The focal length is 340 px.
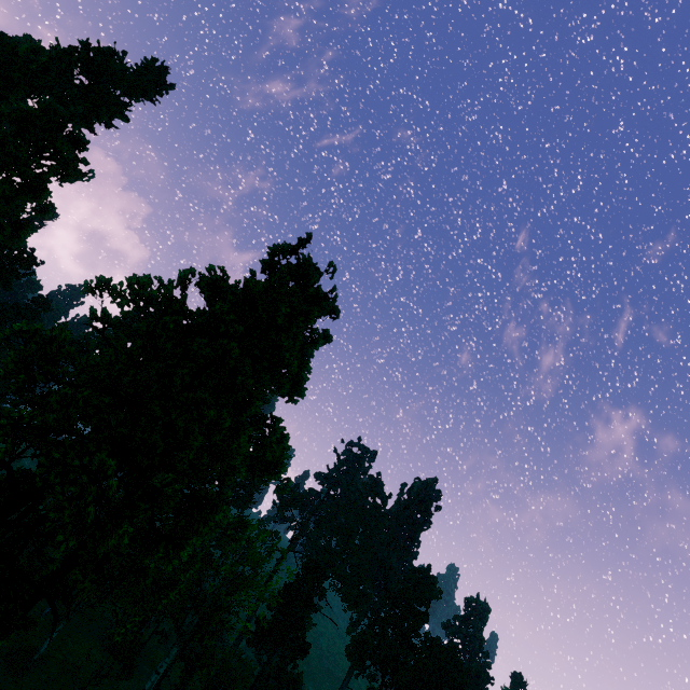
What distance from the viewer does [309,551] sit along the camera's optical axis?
7581 centimetres

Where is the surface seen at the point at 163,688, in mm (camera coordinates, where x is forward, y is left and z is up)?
(51625, 27184, -51383)

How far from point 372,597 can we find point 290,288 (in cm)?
7664

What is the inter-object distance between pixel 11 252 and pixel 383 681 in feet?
279

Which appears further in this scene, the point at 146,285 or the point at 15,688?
the point at 15,688

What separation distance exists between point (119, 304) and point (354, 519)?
70822 mm

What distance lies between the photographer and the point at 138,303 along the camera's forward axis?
10.5m

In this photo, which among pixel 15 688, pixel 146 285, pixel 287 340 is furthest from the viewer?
pixel 15 688

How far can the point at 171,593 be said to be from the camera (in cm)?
1519

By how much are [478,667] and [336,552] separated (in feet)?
137

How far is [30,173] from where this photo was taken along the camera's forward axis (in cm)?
1584

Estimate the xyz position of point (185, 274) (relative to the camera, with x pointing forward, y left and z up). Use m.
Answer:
(13.63, 6.28, 2.79)

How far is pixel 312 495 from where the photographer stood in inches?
3071

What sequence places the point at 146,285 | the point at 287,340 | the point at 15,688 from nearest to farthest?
the point at 146,285
the point at 287,340
the point at 15,688

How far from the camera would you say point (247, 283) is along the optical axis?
14836 mm

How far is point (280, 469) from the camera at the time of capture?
19750mm

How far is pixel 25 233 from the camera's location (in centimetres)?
1688

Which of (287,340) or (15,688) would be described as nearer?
(287,340)

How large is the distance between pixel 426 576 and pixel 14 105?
76920mm

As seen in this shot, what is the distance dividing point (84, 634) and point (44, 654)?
38.1 ft

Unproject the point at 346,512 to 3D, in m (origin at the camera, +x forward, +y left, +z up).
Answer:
(77.12, -0.36, -37.48)

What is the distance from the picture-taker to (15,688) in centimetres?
3194
